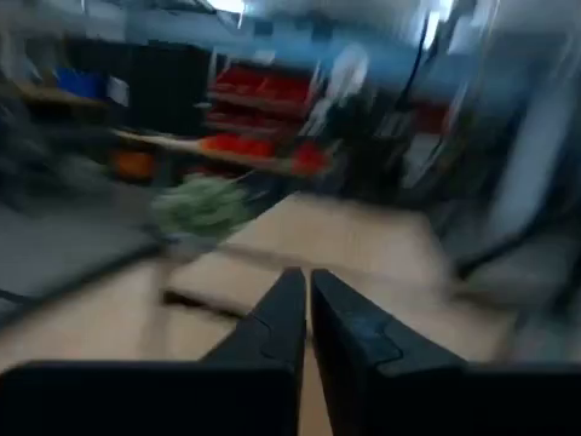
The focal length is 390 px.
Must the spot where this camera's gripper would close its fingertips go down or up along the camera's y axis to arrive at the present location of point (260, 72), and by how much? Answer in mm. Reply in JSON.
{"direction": "up", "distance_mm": 1046}

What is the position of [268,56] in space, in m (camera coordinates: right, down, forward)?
(-0.182, -1.283, 3.113)

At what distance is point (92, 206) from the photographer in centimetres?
324.3

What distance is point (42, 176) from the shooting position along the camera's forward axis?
3124 millimetres

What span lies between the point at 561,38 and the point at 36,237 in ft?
12.16

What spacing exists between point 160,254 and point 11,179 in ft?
10.42

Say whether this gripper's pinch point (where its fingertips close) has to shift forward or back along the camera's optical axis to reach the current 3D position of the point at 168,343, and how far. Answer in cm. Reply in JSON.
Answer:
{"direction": "forward", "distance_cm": 30.8}

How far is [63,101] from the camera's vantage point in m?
3.08

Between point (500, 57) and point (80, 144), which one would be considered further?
point (80, 144)

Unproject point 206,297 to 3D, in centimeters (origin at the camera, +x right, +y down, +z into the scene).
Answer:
(-5.3, 5.0, 24.3)

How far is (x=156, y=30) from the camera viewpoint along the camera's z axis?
10.445ft

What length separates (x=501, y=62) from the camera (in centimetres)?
271.1

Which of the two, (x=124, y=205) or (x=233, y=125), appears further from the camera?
(x=124, y=205)

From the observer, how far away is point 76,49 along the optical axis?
121.03 inches

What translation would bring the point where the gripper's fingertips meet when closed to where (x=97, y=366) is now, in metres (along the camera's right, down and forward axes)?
(-0.023, -0.007, -0.076)

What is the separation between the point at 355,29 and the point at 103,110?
209.3cm

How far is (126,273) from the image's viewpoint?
1.823 feet

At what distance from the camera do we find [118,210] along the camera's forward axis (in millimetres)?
3223

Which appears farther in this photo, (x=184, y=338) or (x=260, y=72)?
(x=260, y=72)

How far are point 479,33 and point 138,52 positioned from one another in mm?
2522

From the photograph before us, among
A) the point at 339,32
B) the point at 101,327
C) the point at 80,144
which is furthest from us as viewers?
the point at 80,144

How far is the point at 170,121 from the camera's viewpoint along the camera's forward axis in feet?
10.14

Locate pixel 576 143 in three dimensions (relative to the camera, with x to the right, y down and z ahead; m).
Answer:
(1.866, -0.485, 2.601)

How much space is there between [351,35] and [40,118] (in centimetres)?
253.0

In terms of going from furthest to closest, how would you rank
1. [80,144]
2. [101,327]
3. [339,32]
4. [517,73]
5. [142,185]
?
[142,185] → [80,144] → [339,32] → [517,73] → [101,327]

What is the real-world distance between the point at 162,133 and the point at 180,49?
66.7 cm

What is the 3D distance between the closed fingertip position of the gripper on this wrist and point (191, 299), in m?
0.15
